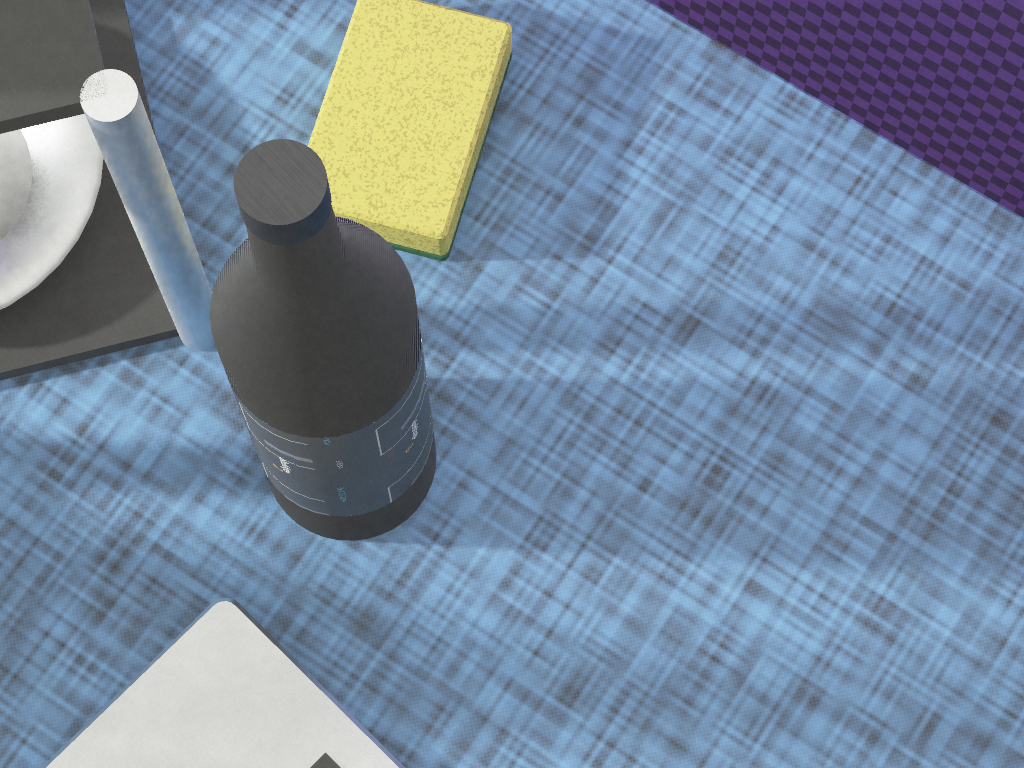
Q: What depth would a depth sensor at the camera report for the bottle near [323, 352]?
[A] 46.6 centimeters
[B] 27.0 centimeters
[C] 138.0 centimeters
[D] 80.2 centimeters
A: [D]
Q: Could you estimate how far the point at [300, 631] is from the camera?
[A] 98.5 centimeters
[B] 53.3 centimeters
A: [A]
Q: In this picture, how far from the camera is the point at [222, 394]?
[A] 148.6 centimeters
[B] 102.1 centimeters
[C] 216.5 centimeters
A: [B]
